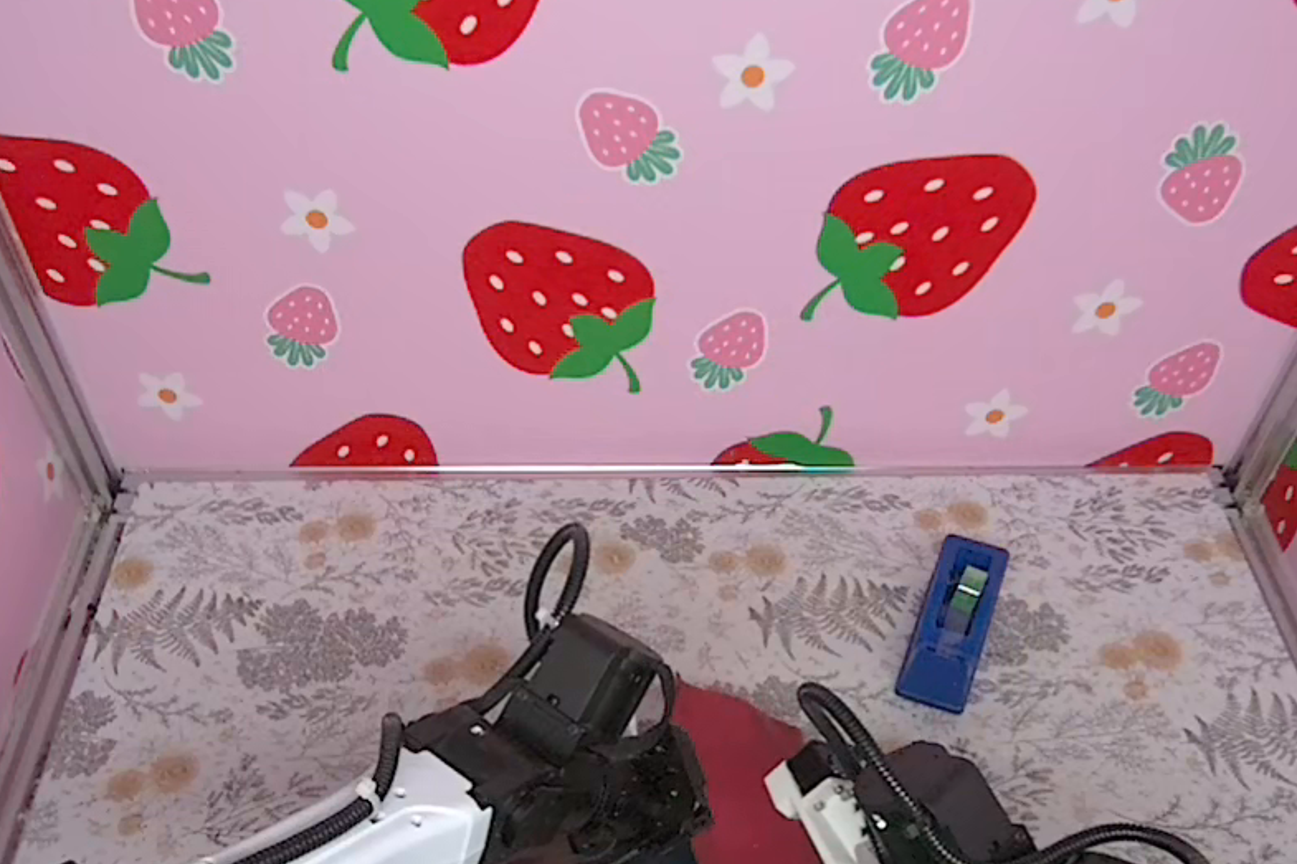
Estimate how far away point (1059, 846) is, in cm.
63.9
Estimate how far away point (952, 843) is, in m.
0.625
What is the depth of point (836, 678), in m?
1.090
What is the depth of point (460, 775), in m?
0.606
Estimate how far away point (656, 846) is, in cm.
77.7
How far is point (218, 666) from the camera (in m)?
1.092
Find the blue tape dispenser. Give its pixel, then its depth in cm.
(944, 650), 102.0 cm
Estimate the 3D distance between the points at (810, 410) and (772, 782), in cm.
54.6
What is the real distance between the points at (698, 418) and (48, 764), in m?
0.681
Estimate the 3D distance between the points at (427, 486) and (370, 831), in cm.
72.5
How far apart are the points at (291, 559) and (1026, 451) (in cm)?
76.2
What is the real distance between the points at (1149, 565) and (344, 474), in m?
0.812
